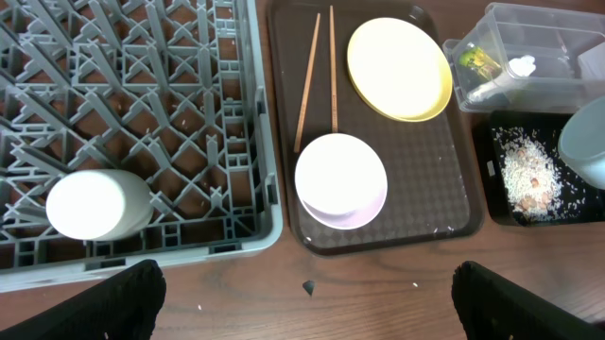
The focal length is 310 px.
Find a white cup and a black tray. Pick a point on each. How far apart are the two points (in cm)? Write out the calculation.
White cup: at (99, 209), depth ≈ 25.0 cm
Black tray: at (546, 123), depth ≈ 55.5 cm
Offset across the image ≈ 62.1 cm
Depth offset = 55.5 − 25.0 = 30.5 cm
Distance = √(offset across the image² + depth offset²) = √(62.1² + 30.5²) = 69.2 cm
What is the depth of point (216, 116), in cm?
38.8
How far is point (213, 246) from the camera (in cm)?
27.1
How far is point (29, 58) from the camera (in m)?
0.353
